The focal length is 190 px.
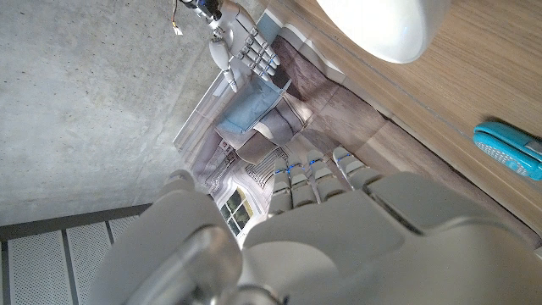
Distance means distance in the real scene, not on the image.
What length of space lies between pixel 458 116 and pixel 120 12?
1.062 metres

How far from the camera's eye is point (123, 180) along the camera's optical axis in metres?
1.231

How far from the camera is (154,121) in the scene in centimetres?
108.4

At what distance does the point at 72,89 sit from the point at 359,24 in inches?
42.41

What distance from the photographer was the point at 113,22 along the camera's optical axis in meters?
0.708

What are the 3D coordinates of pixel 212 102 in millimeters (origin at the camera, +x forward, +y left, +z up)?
(1040, 331, 300)

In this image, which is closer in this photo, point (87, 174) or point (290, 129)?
point (290, 129)

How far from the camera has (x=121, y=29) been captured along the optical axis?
73.3 centimetres

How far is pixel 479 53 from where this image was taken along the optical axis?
0.641 ft

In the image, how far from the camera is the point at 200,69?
1.033m

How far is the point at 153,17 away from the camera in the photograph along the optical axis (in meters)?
0.767

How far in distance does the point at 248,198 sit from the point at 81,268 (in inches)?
40.55

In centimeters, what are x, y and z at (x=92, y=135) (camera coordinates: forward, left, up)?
(93.4, 89.2, 11.8)

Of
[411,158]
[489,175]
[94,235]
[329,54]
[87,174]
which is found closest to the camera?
[489,175]

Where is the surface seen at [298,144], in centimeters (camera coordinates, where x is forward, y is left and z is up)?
(80.7, -11.5, 6.9)

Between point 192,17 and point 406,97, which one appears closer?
point 406,97

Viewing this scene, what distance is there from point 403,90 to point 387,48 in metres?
0.308

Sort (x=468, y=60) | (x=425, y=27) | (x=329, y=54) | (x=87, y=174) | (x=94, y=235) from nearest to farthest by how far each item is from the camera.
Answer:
(x=425, y=27), (x=468, y=60), (x=329, y=54), (x=87, y=174), (x=94, y=235)

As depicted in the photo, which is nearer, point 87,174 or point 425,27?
point 425,27

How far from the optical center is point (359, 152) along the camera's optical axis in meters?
0.668

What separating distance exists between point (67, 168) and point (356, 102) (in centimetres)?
142.1

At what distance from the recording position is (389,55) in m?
0.189

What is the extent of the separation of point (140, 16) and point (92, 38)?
0.187m
